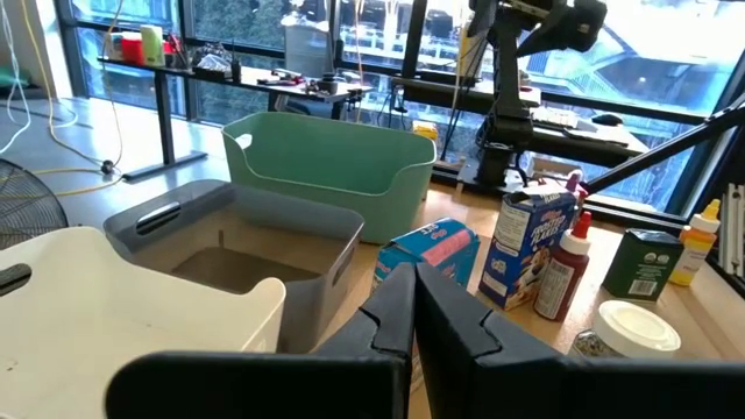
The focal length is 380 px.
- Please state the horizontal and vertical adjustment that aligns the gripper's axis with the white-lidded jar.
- Right 140 millimetres / down 87 millimetres.
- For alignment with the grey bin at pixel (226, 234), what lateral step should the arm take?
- Left 187 millimetres.
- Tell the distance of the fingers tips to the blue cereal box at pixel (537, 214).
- About 292 millimetres.
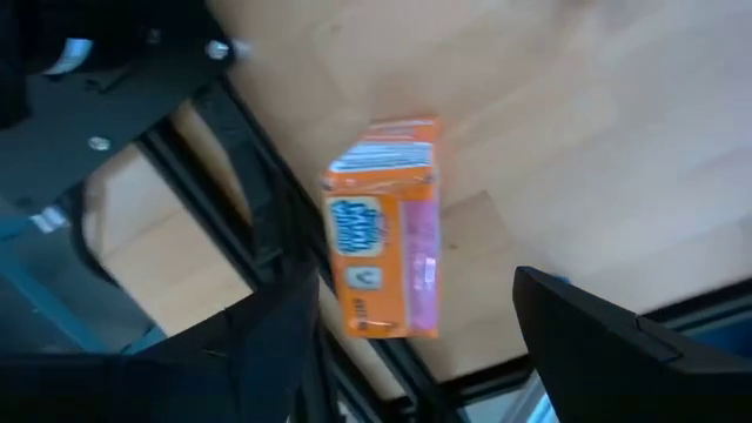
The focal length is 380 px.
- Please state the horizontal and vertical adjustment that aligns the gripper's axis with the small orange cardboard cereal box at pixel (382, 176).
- Left 9 millimetres / up 24 millimetres.
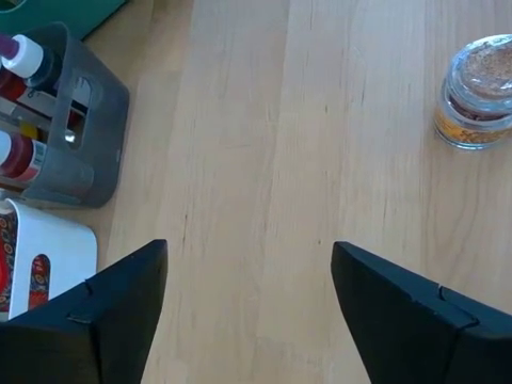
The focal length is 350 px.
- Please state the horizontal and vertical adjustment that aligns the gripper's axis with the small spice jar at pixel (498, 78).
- Right 118 millimetres / up 52 millimetres.
